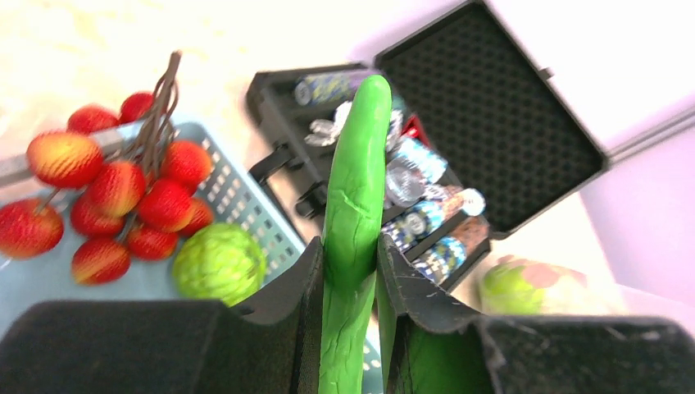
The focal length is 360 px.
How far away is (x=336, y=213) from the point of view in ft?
0.425

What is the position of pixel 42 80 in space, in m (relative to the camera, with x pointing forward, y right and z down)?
(0.327, -0.291, -0.109)

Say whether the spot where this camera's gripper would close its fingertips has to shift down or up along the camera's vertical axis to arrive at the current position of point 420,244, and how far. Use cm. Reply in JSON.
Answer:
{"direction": "down", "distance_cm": 3.6}

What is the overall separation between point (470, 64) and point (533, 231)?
1.112ft

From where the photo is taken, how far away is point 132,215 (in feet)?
0.889

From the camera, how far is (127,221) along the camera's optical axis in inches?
10.65

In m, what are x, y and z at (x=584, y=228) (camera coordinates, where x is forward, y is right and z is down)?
(0.806, 0.532, 0.072)

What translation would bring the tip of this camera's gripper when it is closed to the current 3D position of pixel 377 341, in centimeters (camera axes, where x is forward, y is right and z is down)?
(14.9, 2.0, 10.2)

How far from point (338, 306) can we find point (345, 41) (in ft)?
1.865

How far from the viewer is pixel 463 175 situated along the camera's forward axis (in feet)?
1.733

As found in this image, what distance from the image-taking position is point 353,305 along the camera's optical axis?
0.446 ft

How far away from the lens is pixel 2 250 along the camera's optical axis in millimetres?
222

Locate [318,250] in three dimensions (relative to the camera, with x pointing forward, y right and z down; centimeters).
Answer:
(12.2, -1.2, 1.8)

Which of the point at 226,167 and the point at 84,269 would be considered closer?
the point at 84,269

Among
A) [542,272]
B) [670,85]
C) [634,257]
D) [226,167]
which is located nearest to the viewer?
[226,167]

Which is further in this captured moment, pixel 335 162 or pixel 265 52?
pixel 265 52

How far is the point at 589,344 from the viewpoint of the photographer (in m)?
0.032

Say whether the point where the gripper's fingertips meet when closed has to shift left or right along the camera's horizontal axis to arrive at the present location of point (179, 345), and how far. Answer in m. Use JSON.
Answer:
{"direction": "left", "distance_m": 0.016}

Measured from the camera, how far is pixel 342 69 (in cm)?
48.8

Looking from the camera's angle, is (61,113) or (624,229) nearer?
(61,113)

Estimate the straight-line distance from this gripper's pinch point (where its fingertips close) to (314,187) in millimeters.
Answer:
231

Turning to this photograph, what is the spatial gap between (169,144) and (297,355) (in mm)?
256

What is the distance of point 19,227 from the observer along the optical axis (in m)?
0.219

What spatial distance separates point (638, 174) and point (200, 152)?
97.1 centimetres

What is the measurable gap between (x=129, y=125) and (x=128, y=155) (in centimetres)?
2.5

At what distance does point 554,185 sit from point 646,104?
431 mm

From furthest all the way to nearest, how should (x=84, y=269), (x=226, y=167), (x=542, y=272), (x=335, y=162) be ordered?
(x=542, y=272)
(x=226, y=167)
(x=84, y=269)
(x=335, y=162)
